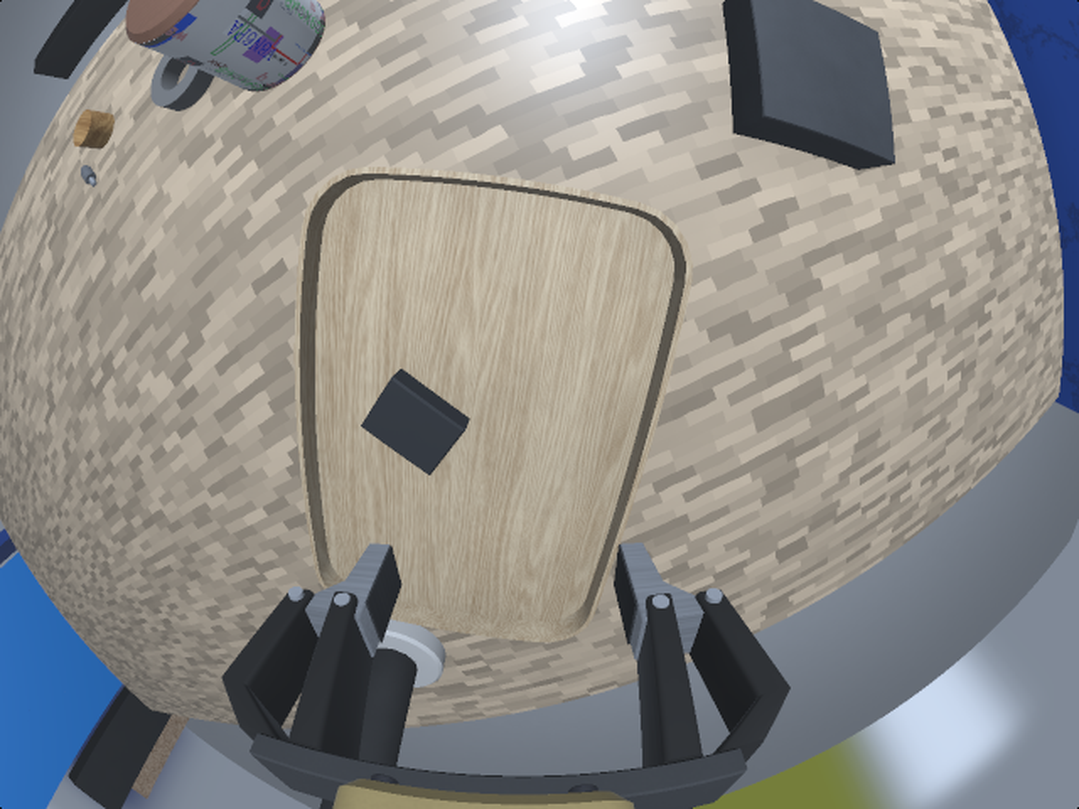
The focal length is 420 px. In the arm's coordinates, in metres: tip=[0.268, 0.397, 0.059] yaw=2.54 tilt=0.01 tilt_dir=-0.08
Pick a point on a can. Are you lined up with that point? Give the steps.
Can: at (246, 54)
Spot straight below the gripper: (518, 420)
Offset right in the picture ≈ -0.138 m
Offset up in the picture ≈ 0.224 m
Picture right, in the arm's axes = (cos(yaw), sin(yaw)) = (cos(2.54), sin(2.54)) = (-0.824, 0.566)
Picture up, in the arm's axes = (-sin(yaw), cos(yaw)) = (-0.566, -0.824)
Move = offset right * picture right + offset up * picture up = -0.138 * (-0.824, 0.566) + 0.224 * (-0.566, -0.824) = (-0.013, -0.263) m
Goal = tip + move = (0.268, 0.397) + (-0.013, -0.263) = (0.255, 0.134) m
Distance to move = sqrt((-0.013)^2 + (-0.263)^2) = 0.263 m
Lined up (within 0.02 m)? 0.263 >= 0.02, so no
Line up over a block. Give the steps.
Block: at (415, 422)
Spot straight below the gripper: (518, 420)
Offset right in the picture ≈ -0.056 m
Offset up in the picture ≈ 0.008 m
Picture right, in the arm's axes = (cos(yaw), sin(yaw)) = (cos(2.54), sin(2.54)) = (-0.824, 0.566)
Picture up, in the arm's axes = (-sin(yaw), cos(yaw)) = (-0.566, -0.824)
Move = offset right * picture right + offset up * picture up = -0.056 * (-0.824, 0.566) + 0.008 * (-0.566, -0.824) = (0.042, -0.038) m
Goal = tip + move = (0.268, 0.397) + (0.042, -0.038) = (0.310, 0.359) m
Distance to move = sqrt(0.042^2 + (-0.038)^2) = 0.057 m
Lined up already (within 0.02 m)? 0.057 >= 0.02, so no
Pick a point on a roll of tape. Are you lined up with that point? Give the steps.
Roll of tape: at (187, 93)
Spot straight below the gripper: (518, 420)
Offset right in the picture ≈ -0.221 m
Offset up in the picture ≈ 0.240 m
Picture right, in the arm's axes = (cos(yaw), sin(yaw)) = (cos(2.54), sin(2.54)) = (-0.824, 0.566)
Picture up, in the arm's axes = (-sin(yaw), cos(yaw)) = (-0.566, -0.824)
Move = offset right * picture right + offset up * picture up = -0.221 * (-0.824, 0.566) + 0.240 * (-0.566, -0.824) = (0.046, -0.323) m
Goal = tip + move = (0.268, 0.397) + (0.046, -0.323) = (0.314, 0.074) m
Distance to move = sqrt(0.046^2 + (-0.323)^2) = 0.326 m
Lined up (within 0.02 m)? 0.326 >= 0.02, so no
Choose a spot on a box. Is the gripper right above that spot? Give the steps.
Box: at (808, 81)
Spot straight below the gripper: (518, 420)
Offset right in the picture ≈ 0.159 m
Offset up in the picture ≈ 0.204 m
Picture right, in the arm's axes = (cos(yaw), sin(yaw)) = (cos(2.54), sin(2.54)) = (-0.824, 0.566)
Picture up, in the arm's axes = (-sin(yaw), cos(yaw)) = (-0.566, -0.824)
Move = offset right * picture right + offset up * picture up = 0.159 * (-0.824, 0.566) + 0.204 * (-0.566, -0.824) = (-0.246, -0.078) m
Goal = tip + move = (0.268, 0.397) + (-0.246, -0.078) = (0.022, 0.319) m
Distance to move = sqrt((-0.246)^2 + (-0.078)^2) = 0.258 m
Lined up (within 0.02 m)? 0.258 >= 0.02, so no
